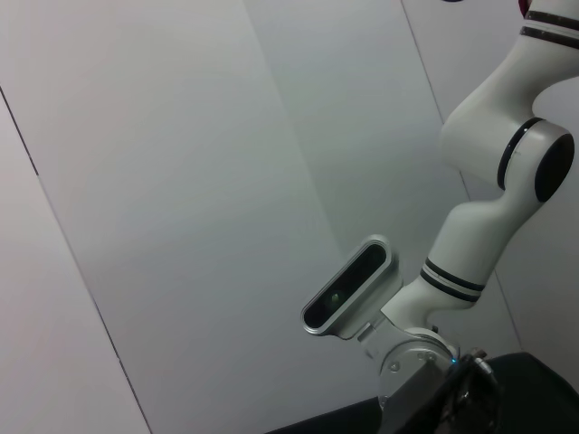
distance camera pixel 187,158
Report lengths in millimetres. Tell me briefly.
Roughly 833 mm from the viewpoint.
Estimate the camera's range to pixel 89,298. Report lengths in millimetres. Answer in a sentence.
It's 828 mm away.
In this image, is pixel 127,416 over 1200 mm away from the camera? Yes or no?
No
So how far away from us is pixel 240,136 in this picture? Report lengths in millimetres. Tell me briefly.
Maybe 837 mm.
